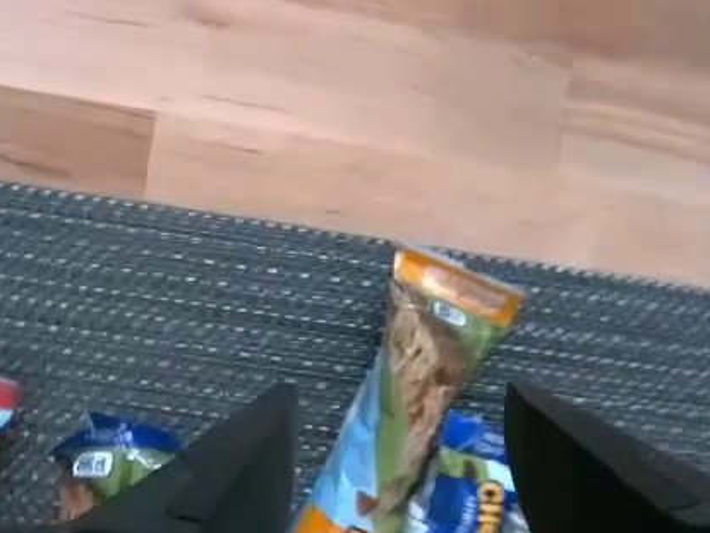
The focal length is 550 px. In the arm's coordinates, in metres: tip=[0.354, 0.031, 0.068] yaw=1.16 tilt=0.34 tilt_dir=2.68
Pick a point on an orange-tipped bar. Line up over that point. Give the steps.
Orange-tipped bar: at (429, 365)
Spot straight below the gripper: (373, 358)
Error right in the picture ≈ 0.018 m
Error up in the picture ≈ -0.002 m
Picture right, in the arm's axes = (cos(yaw), sin(yaw)) = (cos(1.16), sin(1.16)) = (0.399, 0.917)
Picture up, in the arm's axes = (-sin(yaw), cos(yaw)) = (-0.917, 0.399)
Move = error right * picture right + error up * picture up = 0.018 * (0.399, 0.917) + (-0.002) * (-0.917, 0.399) = (0.009, 0.016) m
Target = tip + move = (0.354, 0.031) + (0.009, 0.016) = (0.363, 0.047) m
Distance to move = sqrt(0.009^2 + 0.016^2) = 0.018 m
Already lined up (within 0.02 m)? 0.018 < 0.02, so yes
